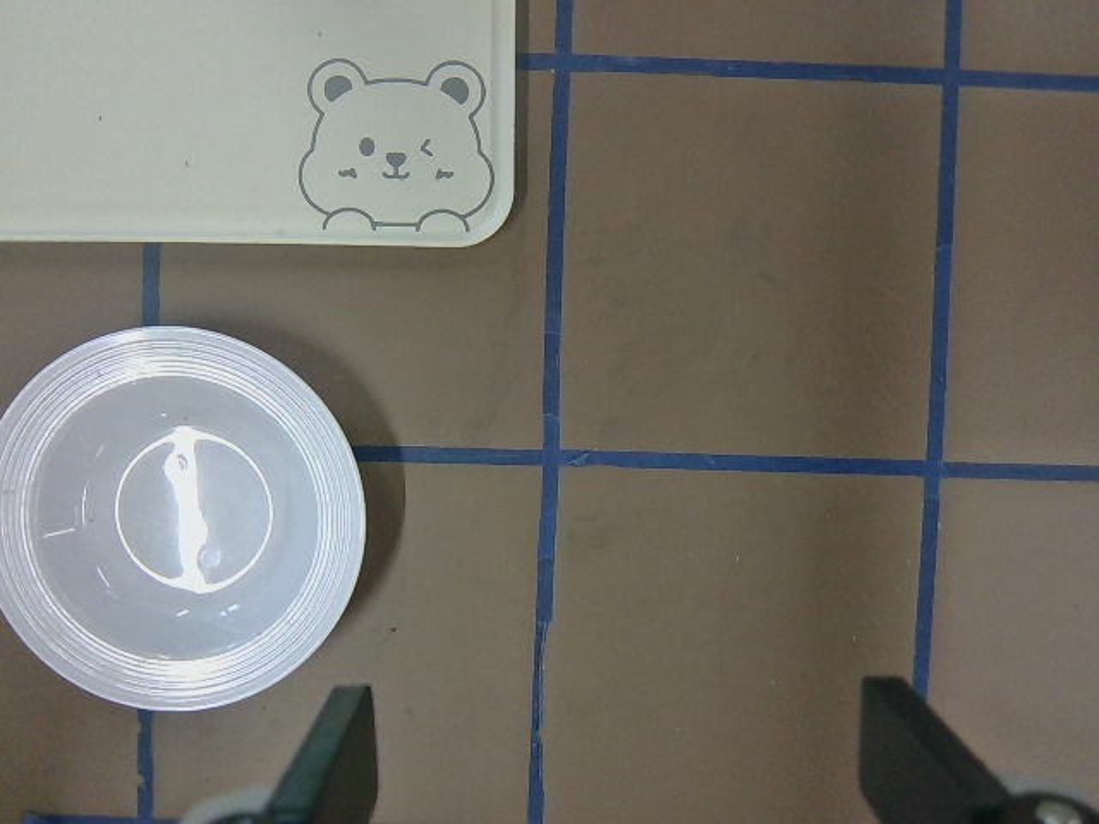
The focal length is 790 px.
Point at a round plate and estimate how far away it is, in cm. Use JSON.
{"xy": [184, 510], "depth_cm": 48.3}
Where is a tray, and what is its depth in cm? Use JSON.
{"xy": [242, 121], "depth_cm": 47.3}
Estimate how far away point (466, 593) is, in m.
0.495
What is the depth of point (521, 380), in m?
0.489
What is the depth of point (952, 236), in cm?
48.9
